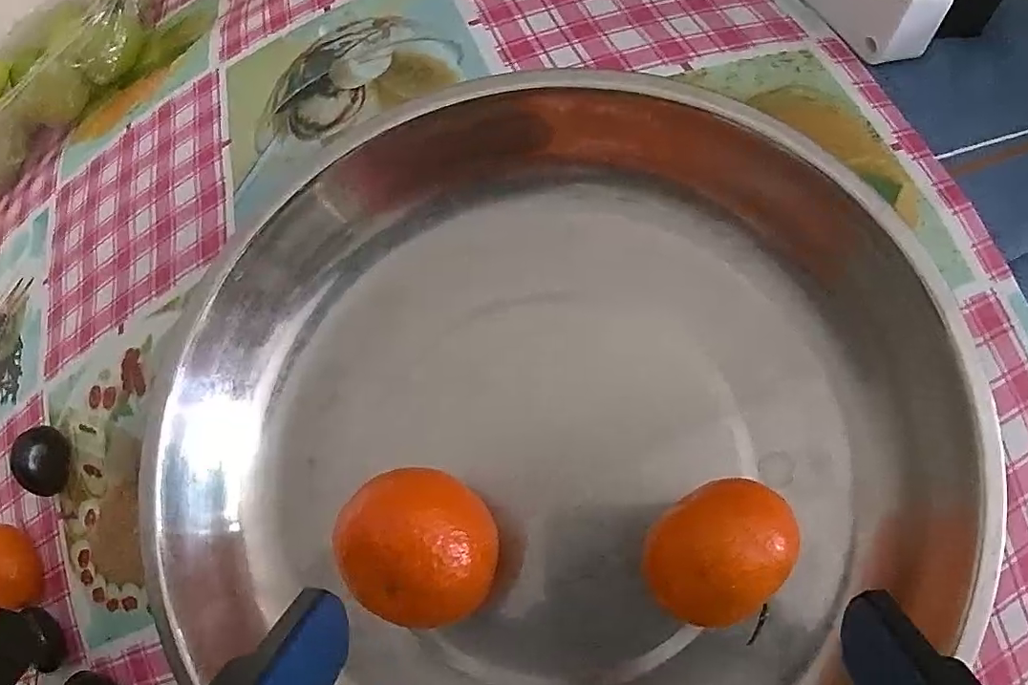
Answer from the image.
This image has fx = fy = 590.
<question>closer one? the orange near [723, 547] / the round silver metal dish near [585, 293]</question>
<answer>the orange</answer>
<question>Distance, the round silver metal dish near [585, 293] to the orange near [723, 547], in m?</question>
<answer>0.086 m</answer>
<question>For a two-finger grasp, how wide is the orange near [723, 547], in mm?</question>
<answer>36 mm</answer>
